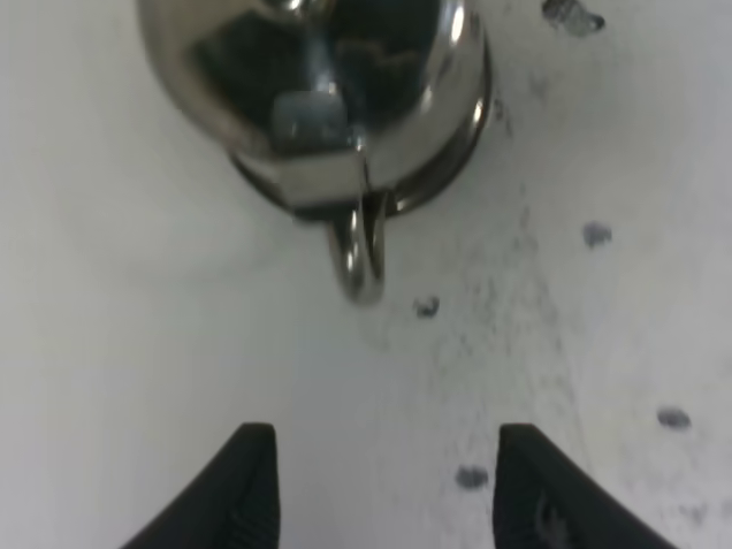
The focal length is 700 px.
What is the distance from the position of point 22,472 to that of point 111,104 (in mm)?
146

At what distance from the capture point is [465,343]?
25.2 cm

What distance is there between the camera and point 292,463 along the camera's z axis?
0.262m

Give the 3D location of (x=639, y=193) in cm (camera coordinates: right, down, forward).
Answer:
(9.4, -2.8, 24.1)

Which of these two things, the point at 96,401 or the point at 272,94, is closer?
the point at 272,94

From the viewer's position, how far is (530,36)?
0.794 feet

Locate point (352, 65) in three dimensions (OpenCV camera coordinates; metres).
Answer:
(-0.003, -0.047, 0.157)

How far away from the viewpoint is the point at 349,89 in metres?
0.158

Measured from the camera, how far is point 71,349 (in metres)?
0.269

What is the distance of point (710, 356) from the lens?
24.2 cm

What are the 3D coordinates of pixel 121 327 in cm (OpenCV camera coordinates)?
(-9.2, 2.0, 26.6)

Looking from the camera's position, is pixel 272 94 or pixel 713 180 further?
pixel 713 180

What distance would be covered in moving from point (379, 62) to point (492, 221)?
0.337 feet

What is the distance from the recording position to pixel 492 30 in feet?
0.800

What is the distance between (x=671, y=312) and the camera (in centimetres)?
24.3

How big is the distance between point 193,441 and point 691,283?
0.189 meters

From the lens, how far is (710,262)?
0.788 ft

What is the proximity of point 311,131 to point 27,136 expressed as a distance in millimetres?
156

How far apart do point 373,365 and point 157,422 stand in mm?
86

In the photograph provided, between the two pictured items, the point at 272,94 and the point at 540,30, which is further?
the point at 540,30

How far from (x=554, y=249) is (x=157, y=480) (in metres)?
0.172
